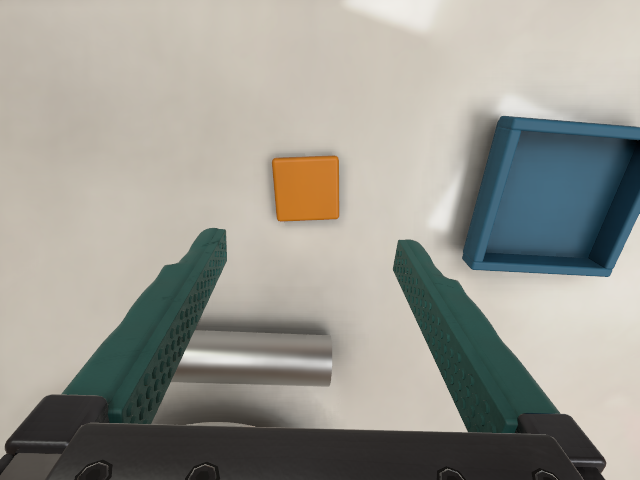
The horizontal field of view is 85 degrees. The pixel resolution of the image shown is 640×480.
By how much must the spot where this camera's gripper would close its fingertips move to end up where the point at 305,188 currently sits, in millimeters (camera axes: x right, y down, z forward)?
(-7, -44, 96)

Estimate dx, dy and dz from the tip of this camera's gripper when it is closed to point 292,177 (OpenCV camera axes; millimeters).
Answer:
(-17, -52, 92)

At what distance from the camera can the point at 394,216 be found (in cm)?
28.5

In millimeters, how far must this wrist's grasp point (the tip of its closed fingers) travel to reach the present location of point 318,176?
107

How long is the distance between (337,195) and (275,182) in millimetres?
48

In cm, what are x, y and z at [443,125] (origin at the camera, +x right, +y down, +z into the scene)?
(9.1, -8.5, 25.7)

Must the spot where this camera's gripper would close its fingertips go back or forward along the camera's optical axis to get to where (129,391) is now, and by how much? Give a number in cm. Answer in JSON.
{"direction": "back", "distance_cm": 9.3}

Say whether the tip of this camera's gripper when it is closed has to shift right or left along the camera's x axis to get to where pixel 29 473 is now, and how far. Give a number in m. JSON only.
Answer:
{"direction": "left", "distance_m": 0.044}

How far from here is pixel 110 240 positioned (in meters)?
0.28

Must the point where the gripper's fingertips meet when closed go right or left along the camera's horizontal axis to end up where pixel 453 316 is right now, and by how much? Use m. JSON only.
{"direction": "right", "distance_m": 0.046}

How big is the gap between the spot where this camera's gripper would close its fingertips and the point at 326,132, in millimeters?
122

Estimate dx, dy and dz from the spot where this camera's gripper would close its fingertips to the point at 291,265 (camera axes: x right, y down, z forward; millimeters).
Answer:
(-21, 17, 131)

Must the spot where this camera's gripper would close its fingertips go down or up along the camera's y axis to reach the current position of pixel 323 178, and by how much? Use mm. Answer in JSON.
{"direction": "up", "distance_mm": 51}

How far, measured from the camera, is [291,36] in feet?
0.76

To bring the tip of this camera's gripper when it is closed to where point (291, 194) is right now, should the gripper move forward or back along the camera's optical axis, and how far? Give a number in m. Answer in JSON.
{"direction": "forward", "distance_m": 0.098}

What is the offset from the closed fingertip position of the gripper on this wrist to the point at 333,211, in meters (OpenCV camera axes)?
(0.014, -0.027, 0.104)

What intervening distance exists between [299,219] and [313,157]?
4.9 centimetres

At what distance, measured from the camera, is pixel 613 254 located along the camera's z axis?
0.892 feet

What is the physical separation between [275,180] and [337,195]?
48 millimetres

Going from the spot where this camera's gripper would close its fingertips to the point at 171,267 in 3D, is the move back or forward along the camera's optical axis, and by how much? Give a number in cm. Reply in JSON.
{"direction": "back", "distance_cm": 4.4}
